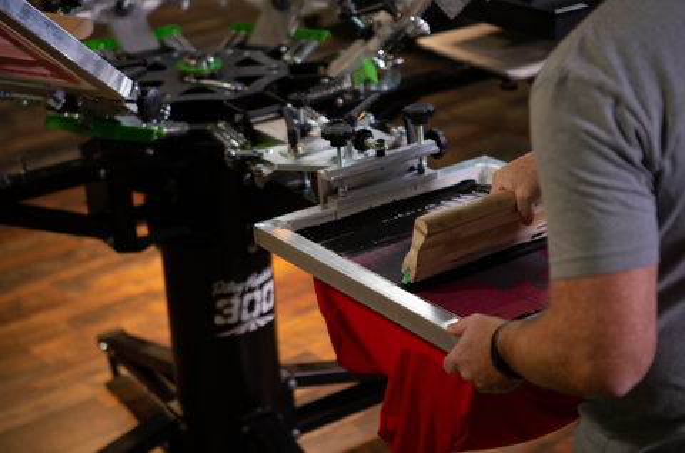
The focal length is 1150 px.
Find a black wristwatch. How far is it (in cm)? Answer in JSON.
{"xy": [500, 359], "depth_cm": 153.0}
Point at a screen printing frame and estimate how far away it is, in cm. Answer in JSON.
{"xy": [363, 276], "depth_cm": 179.0}
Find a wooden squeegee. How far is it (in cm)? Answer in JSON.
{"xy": [468, 235], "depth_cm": 180.3}
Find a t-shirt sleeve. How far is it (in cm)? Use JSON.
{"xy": [592, 179], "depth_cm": 138.0}
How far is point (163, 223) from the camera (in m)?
2.457
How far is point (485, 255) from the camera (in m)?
1.871
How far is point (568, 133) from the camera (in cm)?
139.4
